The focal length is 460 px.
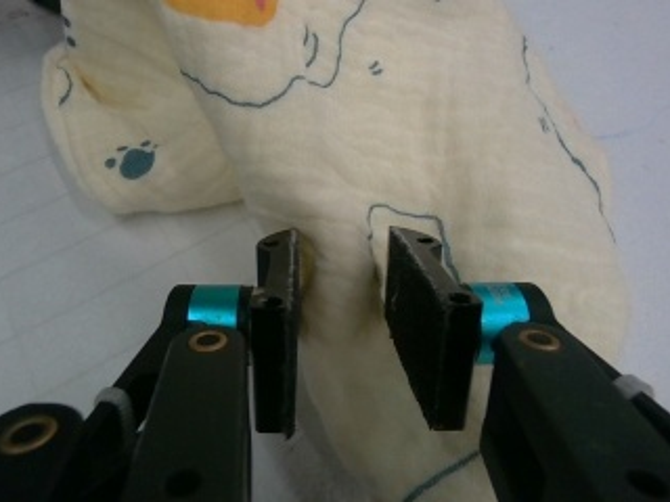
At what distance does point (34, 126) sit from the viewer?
0.153 m

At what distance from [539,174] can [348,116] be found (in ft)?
0.200

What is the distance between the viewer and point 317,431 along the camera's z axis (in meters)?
0.112

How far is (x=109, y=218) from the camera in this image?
13.6cm

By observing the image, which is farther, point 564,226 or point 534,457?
point 564,226

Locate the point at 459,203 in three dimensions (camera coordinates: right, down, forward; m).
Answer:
(0.036, -0.014, 0.136)

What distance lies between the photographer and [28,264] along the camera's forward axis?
0.415ft

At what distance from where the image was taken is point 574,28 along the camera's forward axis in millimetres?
206

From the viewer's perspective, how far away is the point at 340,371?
0.101 metres

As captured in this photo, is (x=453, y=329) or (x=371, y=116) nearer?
(x=453, y=329)

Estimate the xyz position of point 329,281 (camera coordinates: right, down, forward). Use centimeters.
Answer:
(-0.2, 0.7, 11.1)

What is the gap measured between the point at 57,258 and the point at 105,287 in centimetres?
1.9

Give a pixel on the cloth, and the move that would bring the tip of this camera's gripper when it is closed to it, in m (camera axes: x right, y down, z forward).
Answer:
[398, 126], offset (0.021, -0.046, 0.036)

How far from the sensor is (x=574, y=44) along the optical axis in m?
0.200

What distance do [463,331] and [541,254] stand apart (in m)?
0.063

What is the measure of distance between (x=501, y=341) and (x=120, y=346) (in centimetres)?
9.6

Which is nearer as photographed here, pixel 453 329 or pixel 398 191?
pixel 453 329

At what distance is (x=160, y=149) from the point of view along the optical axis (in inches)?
5.05
